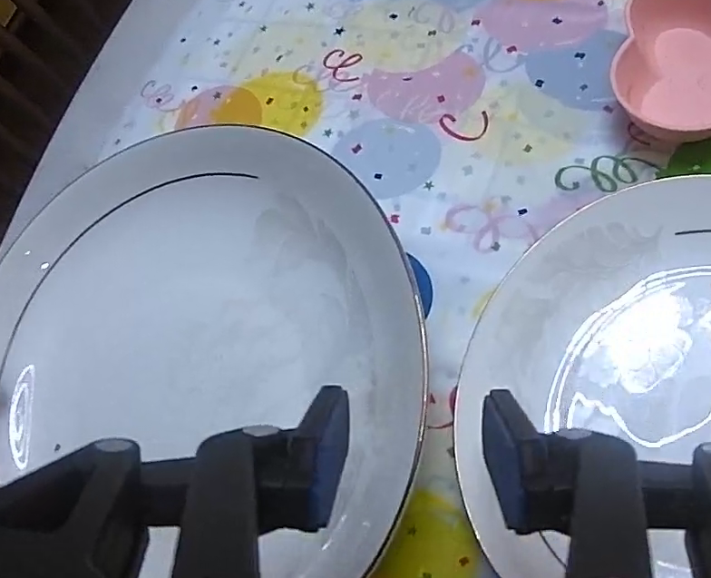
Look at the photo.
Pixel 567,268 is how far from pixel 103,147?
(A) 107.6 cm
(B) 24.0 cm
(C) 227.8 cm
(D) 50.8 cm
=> (B)
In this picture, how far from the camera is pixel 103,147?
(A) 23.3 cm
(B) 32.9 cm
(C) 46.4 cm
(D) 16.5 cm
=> (B)
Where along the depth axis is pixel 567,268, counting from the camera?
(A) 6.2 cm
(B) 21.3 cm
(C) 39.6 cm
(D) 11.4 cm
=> (B)
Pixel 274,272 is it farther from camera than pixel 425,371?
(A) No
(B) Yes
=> (B)
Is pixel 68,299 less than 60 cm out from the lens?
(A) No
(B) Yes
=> (B)
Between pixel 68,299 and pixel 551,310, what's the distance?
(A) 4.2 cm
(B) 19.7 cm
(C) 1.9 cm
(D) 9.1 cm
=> (B)
